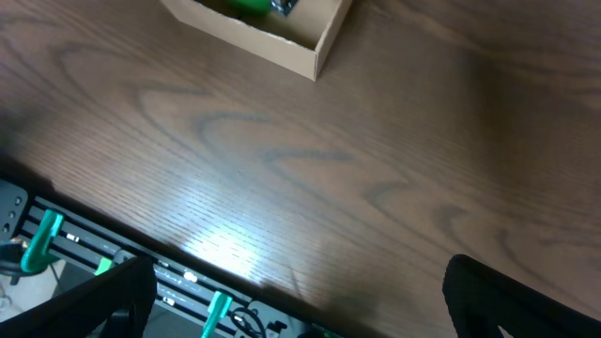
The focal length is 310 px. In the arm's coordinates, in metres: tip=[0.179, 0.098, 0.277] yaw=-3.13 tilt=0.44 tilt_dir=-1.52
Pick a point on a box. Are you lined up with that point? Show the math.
Box: at (314, 23)
Spot straight below the gripper: (303, 198)
Error right in the picture ≈ 0.013 m
Error up in the picture ≈ 0.218 m
Picture right, in the arm's axes = (cos(yaw), sin(yaw)) = (cos(-3.13), sin(-3.13)) = (-1.000, -0.012)
Picture up, in the arm's axes = (-sin(yaw), cos(yaw)) = (0.012, -1.000)
Move = error right × picture right + error up × picture up = 0.013 × (-1.000, -0.012) + 0.218 × (0.012, -1.000) = (-0.010, -0.218) m
Target = tip + move = (0.179, 0.098) + (-0.010, -0.218) = (0.169, -0.120) m
Distance to move = √((-0.010)² + (-0.218)²) = 0.218 m
Lined up (within 0.02 m)? 0.218 ≥ 0.02, so no
